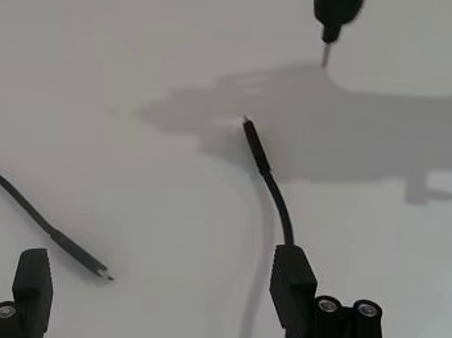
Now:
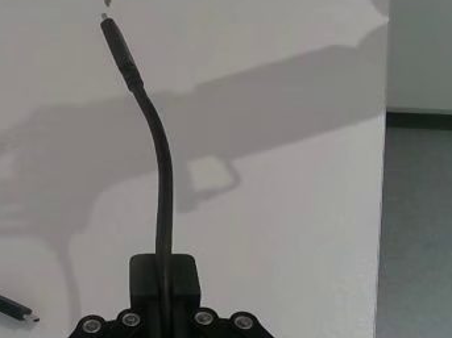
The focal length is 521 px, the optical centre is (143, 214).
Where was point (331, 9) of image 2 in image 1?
out of view
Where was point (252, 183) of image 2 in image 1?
[368, 208]
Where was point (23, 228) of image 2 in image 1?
[120, 194]
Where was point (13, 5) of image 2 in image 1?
out of view
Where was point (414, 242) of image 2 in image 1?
out of view
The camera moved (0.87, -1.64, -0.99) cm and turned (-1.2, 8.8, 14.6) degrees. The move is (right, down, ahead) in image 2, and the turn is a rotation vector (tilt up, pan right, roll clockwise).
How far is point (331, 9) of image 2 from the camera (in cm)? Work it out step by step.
Match in image 1: out of view, so can't triangulate
Depth ~ 39.3 cm
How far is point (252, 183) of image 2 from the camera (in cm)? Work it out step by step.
Match in image 1: (368, 208)
Lens distortion: small
Without the rotation = (368, 208) rotated by (1.2, -8.8, -14.6) degrees = (270, 154)
Disparity in y = 154 - 183 = -29 px
Pixels from centre = 154 - 214 = -60 px
Depth = (focal length * move down - pixels from centre * move ahead) / disparity = (521 * (-1.64) - (-60) * (-0.99)) / (-29) = (-854.44 - 59.4) / (-29) = -913.84 / (-29) = 31.5 cm
